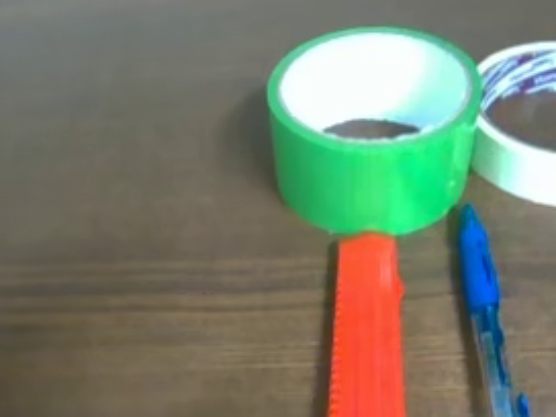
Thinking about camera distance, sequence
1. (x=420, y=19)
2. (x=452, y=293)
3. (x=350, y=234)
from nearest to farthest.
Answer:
(x=452, y=293) < (x=350, y=234) < (x=420, y=19)

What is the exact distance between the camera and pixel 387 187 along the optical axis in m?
0.275

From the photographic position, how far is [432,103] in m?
0.320

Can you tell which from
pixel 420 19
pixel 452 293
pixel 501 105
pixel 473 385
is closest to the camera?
pixel 473 385

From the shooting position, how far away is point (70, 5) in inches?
18.79

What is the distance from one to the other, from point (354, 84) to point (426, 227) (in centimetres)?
8.4

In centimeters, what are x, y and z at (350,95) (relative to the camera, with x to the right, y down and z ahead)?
(3.5, -5.7, 34.2)

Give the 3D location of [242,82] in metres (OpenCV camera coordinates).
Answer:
(-0.022, -0.073, 0.388)

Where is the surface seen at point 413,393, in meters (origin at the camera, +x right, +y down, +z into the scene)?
(0.048, 0.067, 0.243)

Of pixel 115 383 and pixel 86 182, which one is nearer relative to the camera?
pixel 115 383

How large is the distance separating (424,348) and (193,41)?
25.6cm

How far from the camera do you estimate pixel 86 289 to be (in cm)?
28.7

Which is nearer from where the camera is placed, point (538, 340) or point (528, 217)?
point (538, 340)

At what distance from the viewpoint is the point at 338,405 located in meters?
0.228

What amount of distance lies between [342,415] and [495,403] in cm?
5.3

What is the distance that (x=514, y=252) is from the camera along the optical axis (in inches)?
11.24

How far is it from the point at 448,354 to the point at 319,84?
14.4 centimetres

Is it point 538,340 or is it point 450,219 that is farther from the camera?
point 450,219

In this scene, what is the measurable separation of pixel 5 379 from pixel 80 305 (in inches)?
1.71

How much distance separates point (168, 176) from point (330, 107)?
8.9 centimetres

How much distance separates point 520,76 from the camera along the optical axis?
35.2 centimetres

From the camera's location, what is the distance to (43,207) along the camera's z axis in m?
0.327

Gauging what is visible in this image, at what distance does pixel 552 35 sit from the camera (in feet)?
1.297
